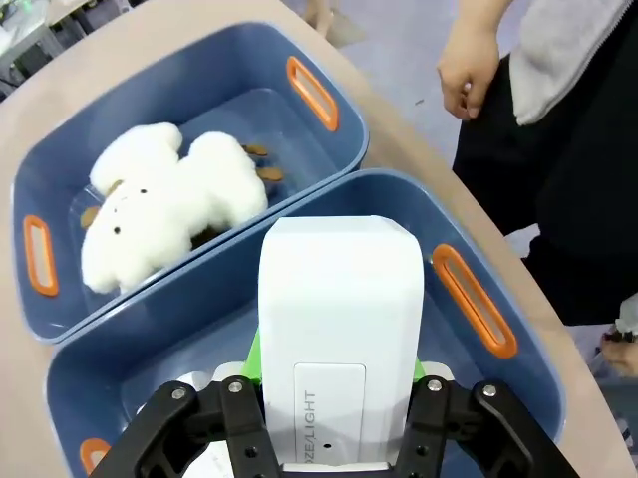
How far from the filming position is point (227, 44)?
0.970 feet

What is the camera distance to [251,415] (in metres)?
0.089

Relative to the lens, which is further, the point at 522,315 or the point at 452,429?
the point at 522,315

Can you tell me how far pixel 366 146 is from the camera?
8.56 inches

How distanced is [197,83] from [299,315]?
0.307m

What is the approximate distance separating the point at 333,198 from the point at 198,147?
13.8 cm

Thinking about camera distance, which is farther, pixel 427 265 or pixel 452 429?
pixel 427 265

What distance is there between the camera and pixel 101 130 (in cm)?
29.4

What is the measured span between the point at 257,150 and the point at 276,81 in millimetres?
83

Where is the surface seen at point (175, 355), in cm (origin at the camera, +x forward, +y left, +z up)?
(26.1, 11.3, -8.6)

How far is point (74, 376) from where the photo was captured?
199 mm

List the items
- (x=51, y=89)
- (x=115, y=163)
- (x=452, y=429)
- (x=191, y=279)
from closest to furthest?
(x=452, y=429) → (x=191, y=279) → (x=115, y=163) → (x=51, y=89)

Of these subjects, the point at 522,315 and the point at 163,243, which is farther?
the point at 163,243

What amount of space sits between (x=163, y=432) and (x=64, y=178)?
33.6 centimetres

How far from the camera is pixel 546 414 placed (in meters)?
0.161

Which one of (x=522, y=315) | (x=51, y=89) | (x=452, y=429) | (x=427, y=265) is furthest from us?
(x=51, y=89)

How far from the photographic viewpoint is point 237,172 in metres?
0.269

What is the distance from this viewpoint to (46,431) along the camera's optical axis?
246mm

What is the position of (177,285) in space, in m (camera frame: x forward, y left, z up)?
(0.200, 0.083, -0.023)

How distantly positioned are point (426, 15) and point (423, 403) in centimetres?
217.4

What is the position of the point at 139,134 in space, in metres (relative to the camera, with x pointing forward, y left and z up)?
(0.283, 0.159, 0.098)

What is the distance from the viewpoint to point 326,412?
97 millimetres

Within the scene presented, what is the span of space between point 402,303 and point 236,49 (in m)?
0.308
